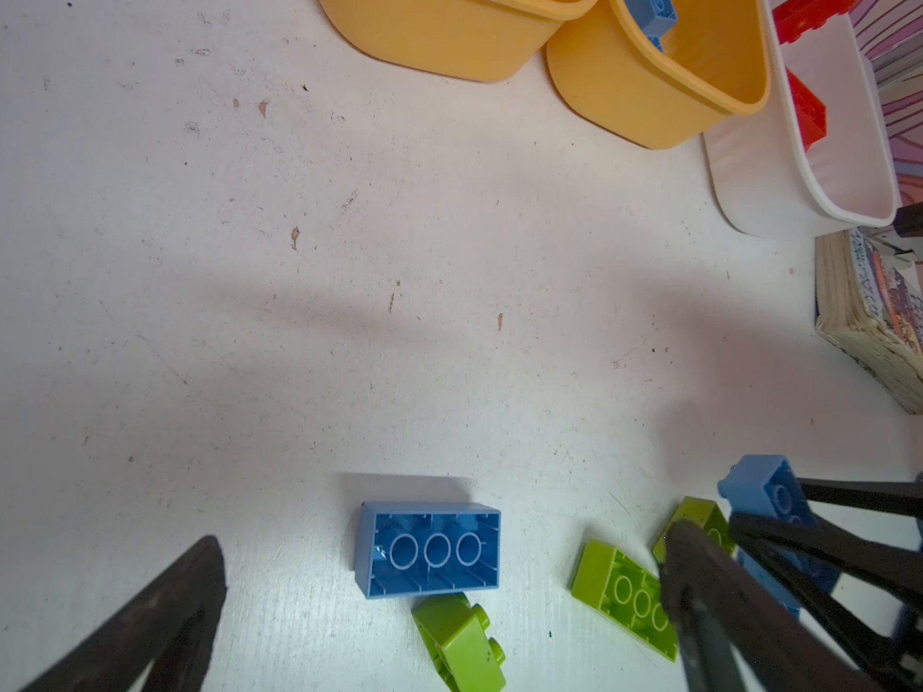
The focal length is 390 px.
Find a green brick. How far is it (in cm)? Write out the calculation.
Position in the image: (618, 587)
Edge pixels: (617, 622), (649, 572)
Span in pixels = sqrt((649 - 617)^2 + (622 - 572)^2) = 59 px
Actual span ≈ 3.1 cm
Depth = focal length * actual span / span in pixels = 390 * 3.1 / 59 = 20.5 cm
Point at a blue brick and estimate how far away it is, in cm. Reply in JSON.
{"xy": [429, 546], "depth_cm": 17.3}
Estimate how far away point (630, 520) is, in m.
0.25
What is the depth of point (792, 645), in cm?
5.8
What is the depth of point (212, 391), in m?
0.17
